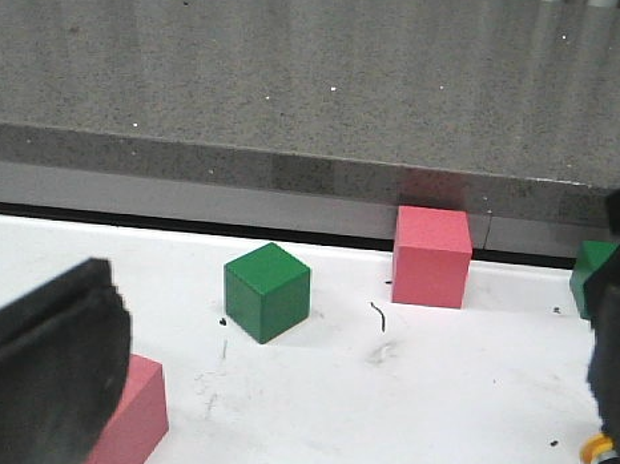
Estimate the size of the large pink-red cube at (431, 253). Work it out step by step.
Actual size ~ 8.2 cm
Edges: (427, 305), (436, 208)
Size in pixels = sqrt((436 - 427)**2 + (305 - 208)**2) = 97 px
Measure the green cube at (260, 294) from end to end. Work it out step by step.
Actual size ~ 7.1 cm
Edges: (228, 311), (309, 271)
Size in pixels = sqrt((309 - 228)**2 + (311 - 271)**2) = 90 px
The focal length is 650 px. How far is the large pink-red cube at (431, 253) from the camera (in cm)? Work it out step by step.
Distance = focal length * actual size / size in pixels = 650 * 8.2 / 97 = 54.9 cm
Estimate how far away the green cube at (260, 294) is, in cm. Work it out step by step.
Distance = focal length * actual size / size in pixels = 650 * 7.1 / 90 = 51.3 cm
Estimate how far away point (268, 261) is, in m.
0.500
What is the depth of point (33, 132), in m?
0.562
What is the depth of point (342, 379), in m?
0.470
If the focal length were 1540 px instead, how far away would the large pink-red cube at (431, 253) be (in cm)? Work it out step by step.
Distance = focal length * actual size / size in pixels = 1540 * 8.2 / 97 = 130.2 cm
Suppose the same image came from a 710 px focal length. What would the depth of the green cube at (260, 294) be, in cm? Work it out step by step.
Distance = focal length * actual size / size in pixels = 710 * 7.1 / 90 = 56.0 cm
